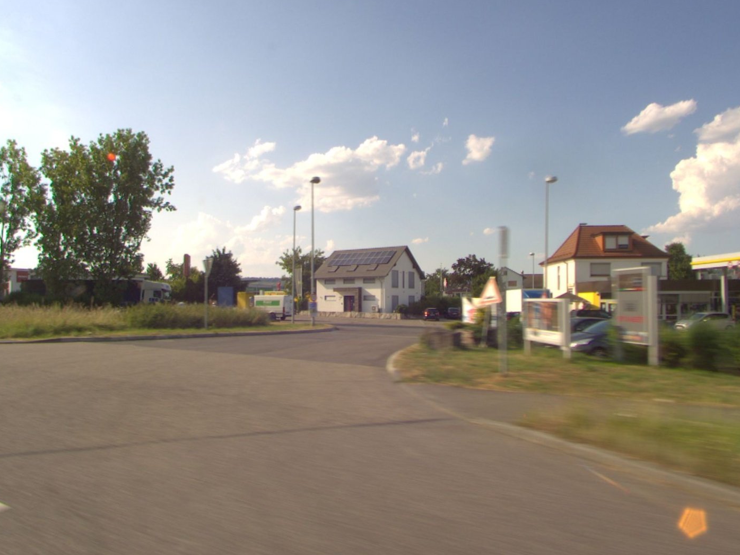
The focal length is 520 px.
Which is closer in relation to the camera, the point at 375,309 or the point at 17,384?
the point at 17,384

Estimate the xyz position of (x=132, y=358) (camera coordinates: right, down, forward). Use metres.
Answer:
(-5.64, 1.85, 11.84)

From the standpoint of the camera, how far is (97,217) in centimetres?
4602

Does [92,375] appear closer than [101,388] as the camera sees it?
No

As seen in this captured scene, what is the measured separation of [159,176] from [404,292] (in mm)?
36639

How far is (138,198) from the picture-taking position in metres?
47.5

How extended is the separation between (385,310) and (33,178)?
42900 millimetres

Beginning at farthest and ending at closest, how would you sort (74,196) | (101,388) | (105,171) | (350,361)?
(74,196) > (105,171) > (350,361) > (101,388)

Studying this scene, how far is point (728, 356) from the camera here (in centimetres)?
1074

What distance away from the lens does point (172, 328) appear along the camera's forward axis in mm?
22037

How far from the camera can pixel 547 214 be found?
2938 centimetres

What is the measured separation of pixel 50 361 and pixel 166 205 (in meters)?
45.5

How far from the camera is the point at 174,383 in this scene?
8.62m

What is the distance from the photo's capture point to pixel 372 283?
231ft

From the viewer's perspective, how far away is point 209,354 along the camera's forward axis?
13247 millimetres

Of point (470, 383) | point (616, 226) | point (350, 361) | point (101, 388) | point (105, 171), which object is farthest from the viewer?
point (616, 226)

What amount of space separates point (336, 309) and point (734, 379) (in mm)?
64515

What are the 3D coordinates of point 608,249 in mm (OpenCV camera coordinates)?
(23840, -2732, 55351)

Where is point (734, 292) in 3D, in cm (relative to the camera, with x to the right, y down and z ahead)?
(3106, 122, 4816)

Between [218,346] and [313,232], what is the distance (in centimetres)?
1489

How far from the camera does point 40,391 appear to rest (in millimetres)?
7542

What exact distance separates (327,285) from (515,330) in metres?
55.1

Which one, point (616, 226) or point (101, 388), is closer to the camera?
point (101, 388)
